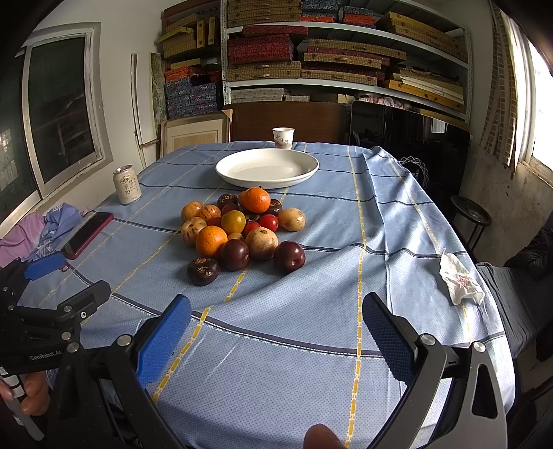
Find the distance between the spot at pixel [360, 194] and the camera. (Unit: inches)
The camera is 17.7in from the spot at pixel [360, 194].
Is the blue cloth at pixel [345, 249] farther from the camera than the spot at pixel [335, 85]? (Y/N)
N.
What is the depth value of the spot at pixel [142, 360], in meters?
The depth is 0.056m.
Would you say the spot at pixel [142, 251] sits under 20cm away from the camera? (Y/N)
N.
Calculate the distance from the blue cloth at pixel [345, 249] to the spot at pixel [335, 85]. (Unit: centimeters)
roughly 141.1cm
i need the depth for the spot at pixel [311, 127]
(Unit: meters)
1.361m, roughly.
